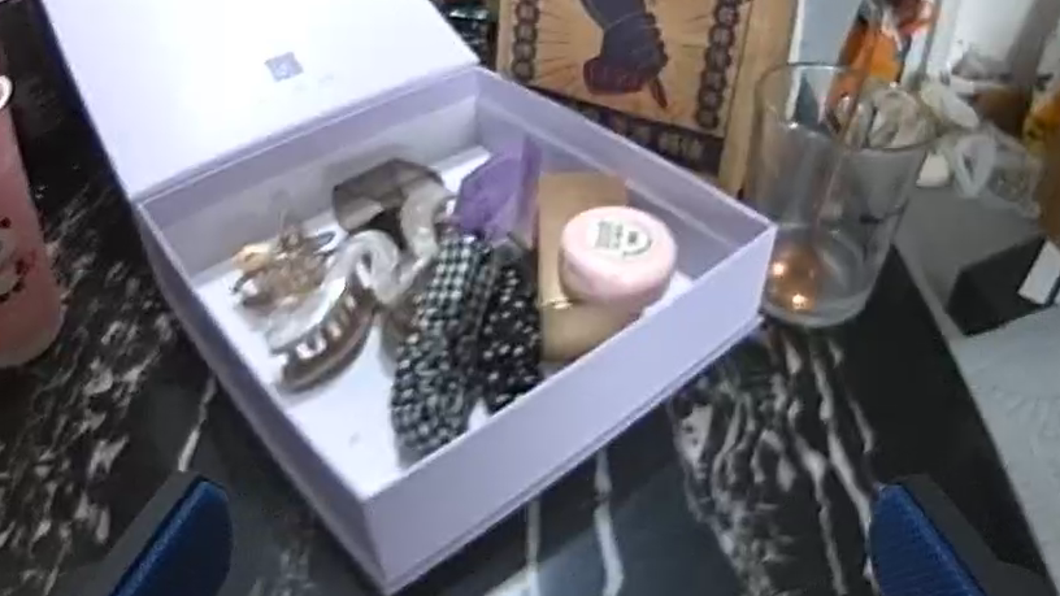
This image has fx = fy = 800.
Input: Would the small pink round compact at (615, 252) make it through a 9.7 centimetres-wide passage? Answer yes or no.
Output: yes
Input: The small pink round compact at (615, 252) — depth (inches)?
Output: Maybe 12.9 inches.
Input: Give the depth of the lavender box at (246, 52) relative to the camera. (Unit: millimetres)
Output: It's roughly 429 millimetres from the lens.
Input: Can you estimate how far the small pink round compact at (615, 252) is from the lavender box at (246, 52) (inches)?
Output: It's about 10.0 inches.
